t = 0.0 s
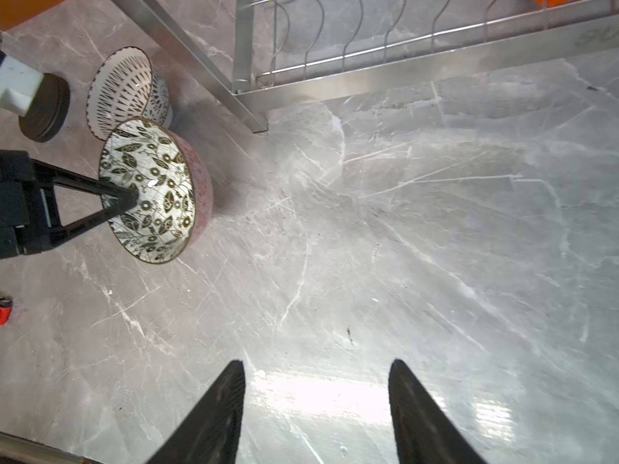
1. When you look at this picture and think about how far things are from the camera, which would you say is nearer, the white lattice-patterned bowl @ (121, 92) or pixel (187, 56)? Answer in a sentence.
Pixel (187, 56) is closer.
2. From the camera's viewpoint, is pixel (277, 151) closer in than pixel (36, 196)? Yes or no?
No
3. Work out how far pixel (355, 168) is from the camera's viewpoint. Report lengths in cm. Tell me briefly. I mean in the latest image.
Looks like 26.6cm.
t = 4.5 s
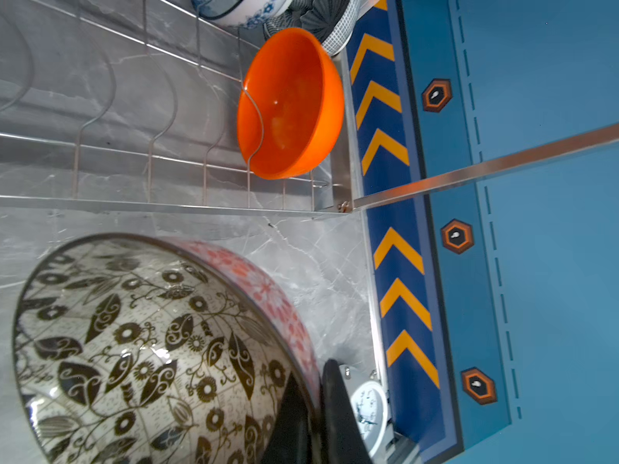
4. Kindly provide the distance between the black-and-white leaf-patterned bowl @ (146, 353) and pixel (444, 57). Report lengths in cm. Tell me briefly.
Roughly 46.4cm.
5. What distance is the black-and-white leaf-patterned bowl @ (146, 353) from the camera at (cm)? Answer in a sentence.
It's about 12.6cm away.
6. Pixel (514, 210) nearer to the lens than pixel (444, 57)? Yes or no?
Yes
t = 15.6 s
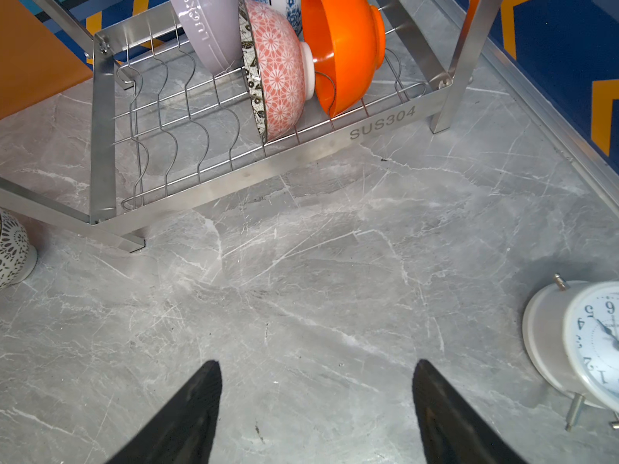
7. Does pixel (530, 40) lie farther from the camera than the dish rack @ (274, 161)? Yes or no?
Yes
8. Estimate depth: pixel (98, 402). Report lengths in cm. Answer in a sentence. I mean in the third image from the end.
It's 35.6cm away.
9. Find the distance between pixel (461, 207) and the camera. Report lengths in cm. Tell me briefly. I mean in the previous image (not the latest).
About 36.5cm from the camera.
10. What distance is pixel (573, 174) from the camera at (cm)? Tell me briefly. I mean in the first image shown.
Depth: 20.2cm.
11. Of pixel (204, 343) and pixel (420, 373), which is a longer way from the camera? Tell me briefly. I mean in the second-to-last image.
Pixel (420, 373), I'd say.
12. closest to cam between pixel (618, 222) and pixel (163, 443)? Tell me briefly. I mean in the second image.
Looks like pixel (163, 443).
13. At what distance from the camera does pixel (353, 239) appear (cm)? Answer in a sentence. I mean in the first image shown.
It's about 25.9cm away.
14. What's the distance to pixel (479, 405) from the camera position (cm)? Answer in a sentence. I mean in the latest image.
The depth is 21.2cm.
